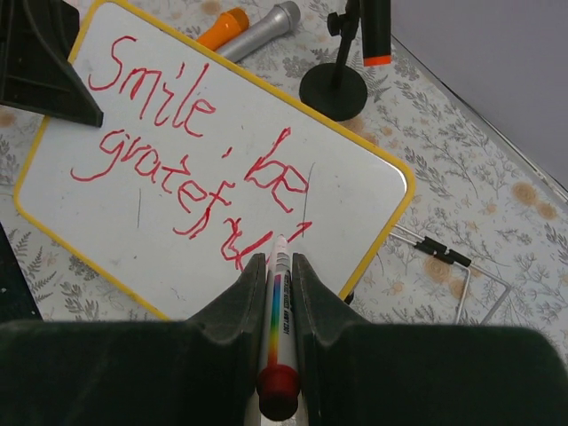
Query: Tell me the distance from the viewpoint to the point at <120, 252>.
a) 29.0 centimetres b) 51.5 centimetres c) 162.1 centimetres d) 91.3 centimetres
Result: a
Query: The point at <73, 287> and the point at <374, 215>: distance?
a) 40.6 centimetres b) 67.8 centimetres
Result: a
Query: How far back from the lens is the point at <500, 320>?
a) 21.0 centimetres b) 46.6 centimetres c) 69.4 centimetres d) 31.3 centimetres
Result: b
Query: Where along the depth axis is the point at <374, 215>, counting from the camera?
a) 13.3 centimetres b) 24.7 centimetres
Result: b
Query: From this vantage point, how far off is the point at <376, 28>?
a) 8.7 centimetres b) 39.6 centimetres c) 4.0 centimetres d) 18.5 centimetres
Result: b
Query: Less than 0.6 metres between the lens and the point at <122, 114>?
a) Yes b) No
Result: a
